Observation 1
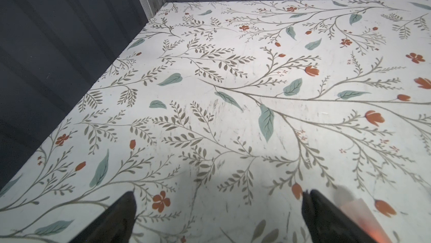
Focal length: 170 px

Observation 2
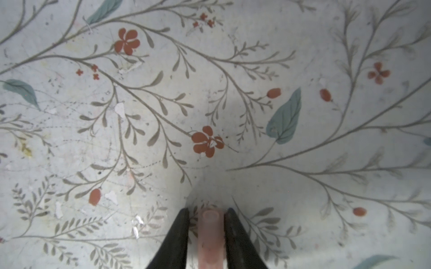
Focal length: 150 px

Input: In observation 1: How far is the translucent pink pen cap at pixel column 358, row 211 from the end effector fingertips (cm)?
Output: 10.2
